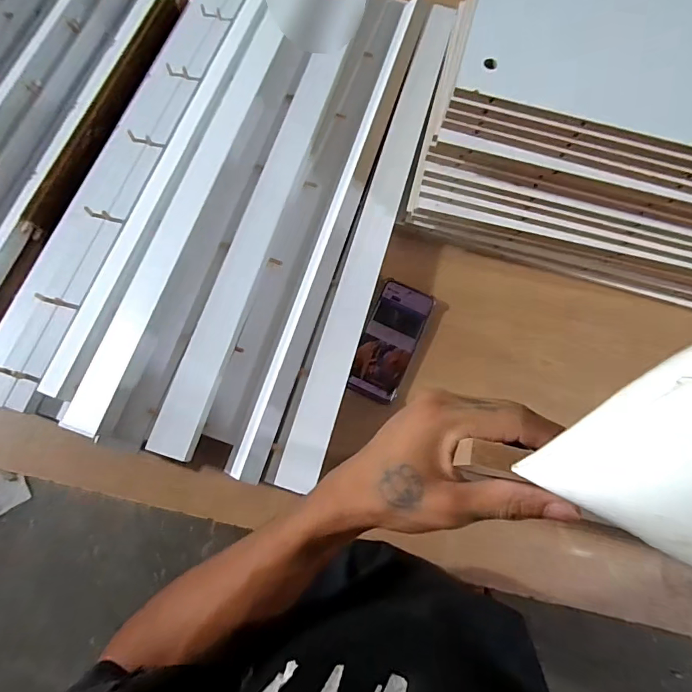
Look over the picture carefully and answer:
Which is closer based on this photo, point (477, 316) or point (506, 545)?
point (506, 545)

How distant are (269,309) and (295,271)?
0.228 ft

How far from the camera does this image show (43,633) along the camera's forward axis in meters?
1.317

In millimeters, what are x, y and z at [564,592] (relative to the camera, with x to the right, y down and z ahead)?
(256, 286, 524)

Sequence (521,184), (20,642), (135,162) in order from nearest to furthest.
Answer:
(521,184), (135,162), (20,642)

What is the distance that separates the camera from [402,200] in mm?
608

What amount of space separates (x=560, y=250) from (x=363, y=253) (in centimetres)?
26.2

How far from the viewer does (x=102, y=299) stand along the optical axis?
524 mm

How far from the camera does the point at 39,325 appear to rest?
0.534m

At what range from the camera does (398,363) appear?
586 mm

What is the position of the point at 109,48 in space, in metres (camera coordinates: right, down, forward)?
(-0.379, -0.478, 0.653)

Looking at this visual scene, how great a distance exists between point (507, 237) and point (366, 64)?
367 mm

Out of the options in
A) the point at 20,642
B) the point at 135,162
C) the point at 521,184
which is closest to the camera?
the point at 521,184

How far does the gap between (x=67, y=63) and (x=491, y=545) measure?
91.7 centimetres

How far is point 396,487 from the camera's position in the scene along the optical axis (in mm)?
237

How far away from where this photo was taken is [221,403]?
53.3 cm

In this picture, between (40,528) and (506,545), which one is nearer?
(506,545)

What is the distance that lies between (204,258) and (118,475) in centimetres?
29.7

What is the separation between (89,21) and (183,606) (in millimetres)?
827

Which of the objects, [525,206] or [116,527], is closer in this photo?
[525,206]

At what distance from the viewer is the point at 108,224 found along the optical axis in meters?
0.570

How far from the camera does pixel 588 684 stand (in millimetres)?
1424

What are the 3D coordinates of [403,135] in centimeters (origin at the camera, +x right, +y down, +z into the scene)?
(8.6, -31.4, 61.9)
